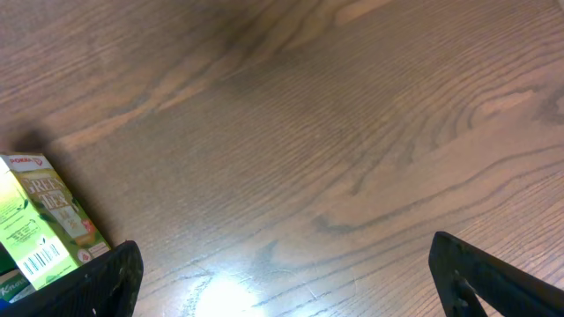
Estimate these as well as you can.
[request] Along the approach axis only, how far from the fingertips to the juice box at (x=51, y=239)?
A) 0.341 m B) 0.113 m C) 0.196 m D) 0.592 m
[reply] B
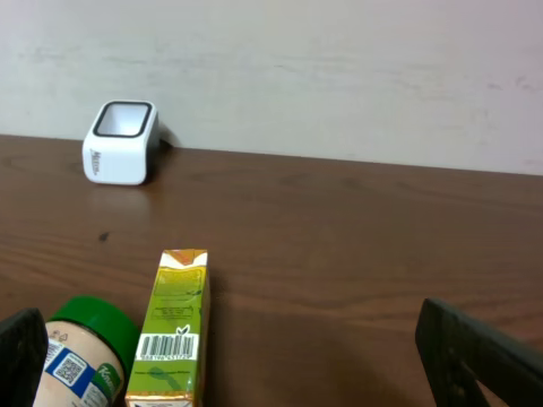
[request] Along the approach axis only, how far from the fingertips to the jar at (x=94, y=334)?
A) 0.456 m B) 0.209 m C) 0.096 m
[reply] C
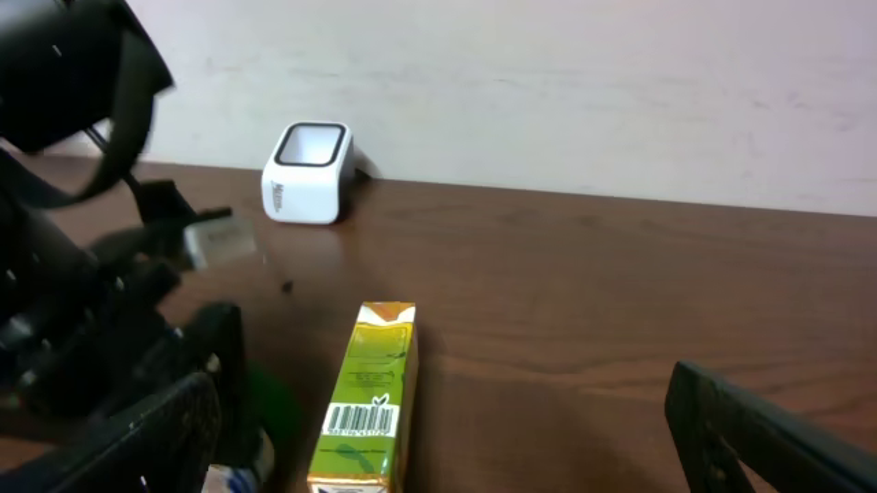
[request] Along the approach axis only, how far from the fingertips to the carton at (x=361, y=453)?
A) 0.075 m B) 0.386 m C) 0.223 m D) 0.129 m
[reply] A
